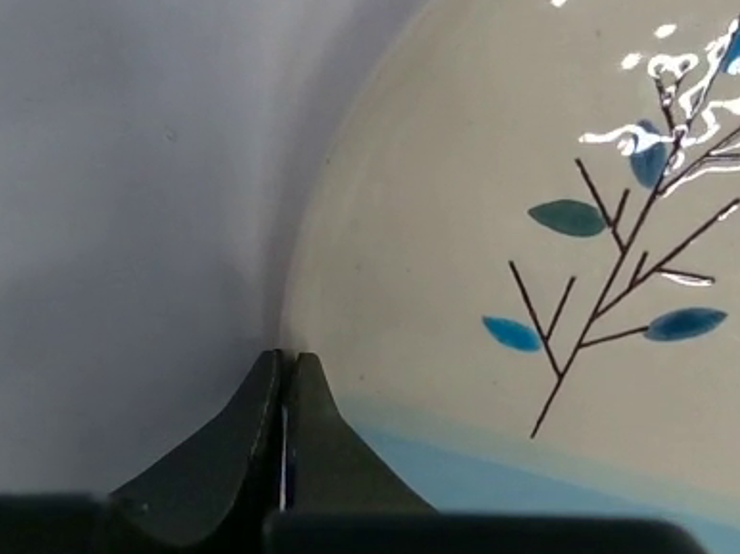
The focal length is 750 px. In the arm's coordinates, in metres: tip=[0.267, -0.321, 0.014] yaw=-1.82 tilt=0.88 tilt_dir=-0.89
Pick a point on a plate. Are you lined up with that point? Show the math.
Plate: pixel (516, 215)
Going straight down, the gripper lands at: (269, 356)
Gap right in the picture: about 0.046 m
Gap up in the picture: about 0.029 m
Picture right, in the arm's axes = (cos(yaw), sin(yaw)) = (cos(-1.82), sin(-1.82)) = (-0.247, -0.969)
Picture up, in the arm's axes = (-sin(yaw), cos(yaw)) = (0.969, -0.247)
Move = gap right * picture right + gap up * picture up = 0.046 * (-0.247, -0.969) + 0.029 * (0.969, -0.247) = (0.017, -0.052) m
Target = tip + move = (0.267, -0.321) + (0.017, -0.052) = (0.284, -0.373) m
Distance to move = sqrt(0.017^2 + (-0.052)^2) = 0.055 m
Lined up (within 0.02 m)? 0.055 >= 0.02, so no
